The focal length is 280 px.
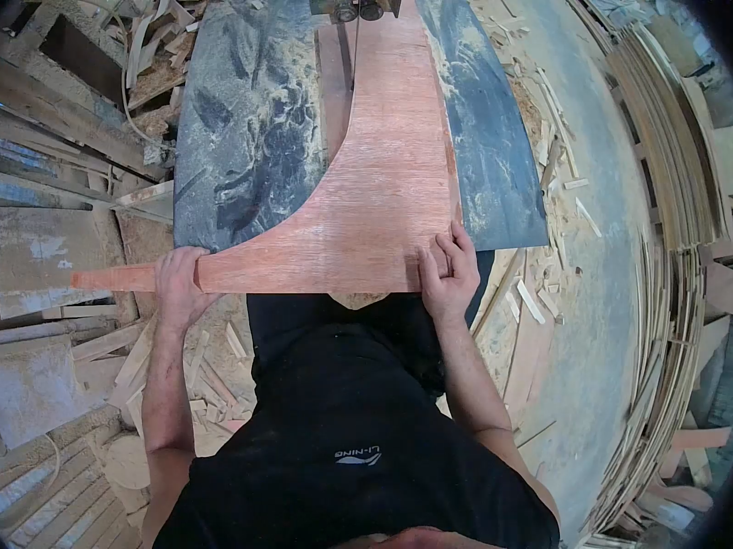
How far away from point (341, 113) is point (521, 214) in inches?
14.36

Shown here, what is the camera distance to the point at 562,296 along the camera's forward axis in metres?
1.202

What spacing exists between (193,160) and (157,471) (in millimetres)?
500

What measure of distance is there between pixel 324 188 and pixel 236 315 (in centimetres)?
87.4

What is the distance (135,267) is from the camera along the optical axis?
1.204 feet

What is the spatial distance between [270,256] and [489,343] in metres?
1.119

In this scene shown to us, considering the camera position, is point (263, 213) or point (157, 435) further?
point (263, 213)

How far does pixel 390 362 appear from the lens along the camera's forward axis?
442mm

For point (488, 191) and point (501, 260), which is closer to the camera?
point (488, 191)

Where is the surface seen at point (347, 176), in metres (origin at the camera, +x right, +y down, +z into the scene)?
(-0.027, -0.147, 0.403)

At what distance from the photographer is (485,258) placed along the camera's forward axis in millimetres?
488

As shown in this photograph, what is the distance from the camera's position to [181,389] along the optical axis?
13.34 inches

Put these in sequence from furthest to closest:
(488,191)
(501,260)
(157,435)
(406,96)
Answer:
(501,260) → (488,191) → (406,96) → (157,435)

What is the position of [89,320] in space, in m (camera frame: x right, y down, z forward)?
(-1.238, 0.209, 0.792)

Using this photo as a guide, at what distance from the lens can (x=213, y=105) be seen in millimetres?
406

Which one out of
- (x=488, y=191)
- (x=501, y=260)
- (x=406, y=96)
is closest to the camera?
(x=406, y=96)

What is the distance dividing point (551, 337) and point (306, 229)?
4.465 ft

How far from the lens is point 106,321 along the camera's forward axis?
2.829 ft

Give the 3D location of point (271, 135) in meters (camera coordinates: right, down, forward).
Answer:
(-0.158, -0.239, 0.421)

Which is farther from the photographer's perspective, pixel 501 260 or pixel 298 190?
pixel 501 260

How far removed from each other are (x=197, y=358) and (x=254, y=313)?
2.320ft

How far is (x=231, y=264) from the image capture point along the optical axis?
0.390m

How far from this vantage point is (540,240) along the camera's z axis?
18.22 inches
